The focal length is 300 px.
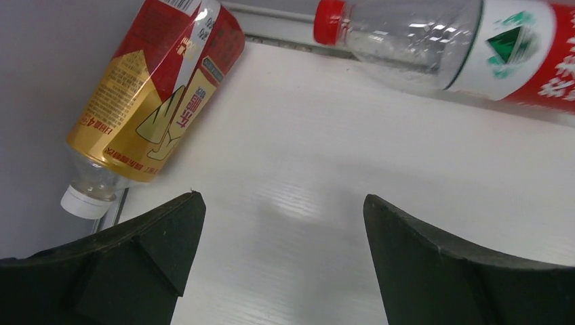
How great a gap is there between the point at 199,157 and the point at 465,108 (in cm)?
22.2

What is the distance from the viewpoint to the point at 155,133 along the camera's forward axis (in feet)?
0.672

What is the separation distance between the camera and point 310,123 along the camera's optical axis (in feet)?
0.805

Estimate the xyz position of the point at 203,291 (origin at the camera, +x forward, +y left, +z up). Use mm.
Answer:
(237, 71, -102)

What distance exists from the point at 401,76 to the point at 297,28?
10.0 cm

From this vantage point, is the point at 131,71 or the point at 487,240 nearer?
the point at 131,71

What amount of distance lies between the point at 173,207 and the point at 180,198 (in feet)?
0.047

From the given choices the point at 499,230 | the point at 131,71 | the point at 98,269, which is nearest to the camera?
the point at 98,269

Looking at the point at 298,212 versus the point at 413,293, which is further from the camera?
the point at 298,212

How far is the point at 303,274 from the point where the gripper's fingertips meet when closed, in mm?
105

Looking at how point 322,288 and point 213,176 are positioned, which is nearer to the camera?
point 322,288

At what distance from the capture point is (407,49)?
21.1 cm

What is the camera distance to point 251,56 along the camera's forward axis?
0.855ft

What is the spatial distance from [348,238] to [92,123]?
0.198m

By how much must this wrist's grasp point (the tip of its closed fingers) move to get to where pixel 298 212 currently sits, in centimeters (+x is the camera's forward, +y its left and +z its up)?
(8.7, -1.0, -2.1)

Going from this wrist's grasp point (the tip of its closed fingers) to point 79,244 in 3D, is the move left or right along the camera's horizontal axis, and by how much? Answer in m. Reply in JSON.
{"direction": "left", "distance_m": 0.055}

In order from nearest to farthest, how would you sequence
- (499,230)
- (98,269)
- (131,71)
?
(98,269)
(131,71)
(499,230)

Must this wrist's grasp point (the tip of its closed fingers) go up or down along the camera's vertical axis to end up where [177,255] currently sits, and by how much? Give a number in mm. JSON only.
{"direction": "down", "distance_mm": 20}

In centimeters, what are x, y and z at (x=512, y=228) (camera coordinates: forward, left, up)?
(21.4, -16.3, -4.6)

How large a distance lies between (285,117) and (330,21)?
0.081 m

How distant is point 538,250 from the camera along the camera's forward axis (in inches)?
8.26

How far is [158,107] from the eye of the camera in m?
0.200

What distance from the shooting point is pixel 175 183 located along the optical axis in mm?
253

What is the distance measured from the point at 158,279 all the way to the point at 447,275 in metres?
0.090

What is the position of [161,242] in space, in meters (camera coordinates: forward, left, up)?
(0.103, 0.046, -0.027)

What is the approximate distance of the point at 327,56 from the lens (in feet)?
0.825

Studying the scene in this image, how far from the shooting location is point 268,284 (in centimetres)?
23.1
